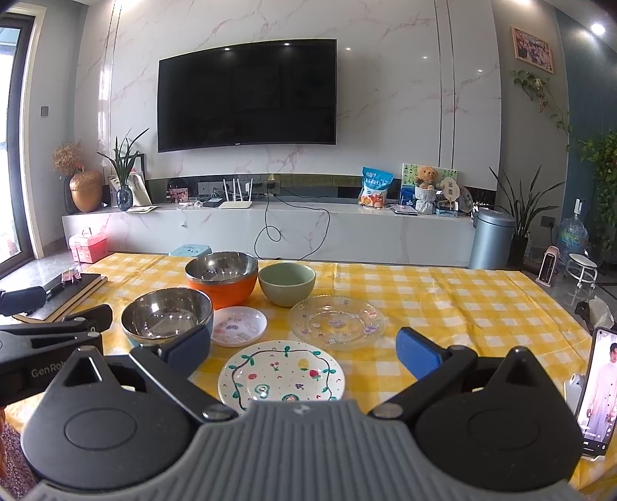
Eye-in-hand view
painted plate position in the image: [282, 376]
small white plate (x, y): [239, 326]
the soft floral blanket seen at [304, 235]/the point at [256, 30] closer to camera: not visible
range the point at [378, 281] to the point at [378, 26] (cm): 179.8
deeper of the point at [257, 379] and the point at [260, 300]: point at [260, 300]
